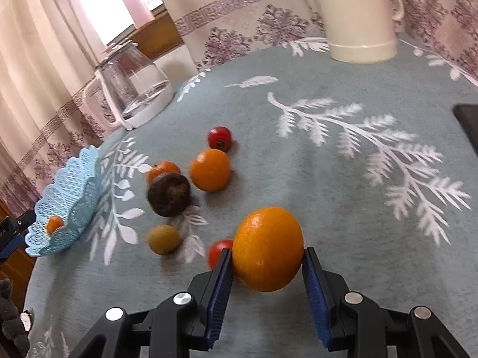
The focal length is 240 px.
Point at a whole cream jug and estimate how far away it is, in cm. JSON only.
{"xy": [358, 4], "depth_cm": 24.0}
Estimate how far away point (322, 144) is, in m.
0.206
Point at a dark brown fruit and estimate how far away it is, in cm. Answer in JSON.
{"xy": [168, 194], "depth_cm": 19.7}
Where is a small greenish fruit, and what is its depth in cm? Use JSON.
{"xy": [163, 239], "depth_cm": 17.5}
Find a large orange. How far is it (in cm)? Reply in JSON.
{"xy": [268, 249], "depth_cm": 10.4}
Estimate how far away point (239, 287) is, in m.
0.146
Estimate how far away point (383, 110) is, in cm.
21.2
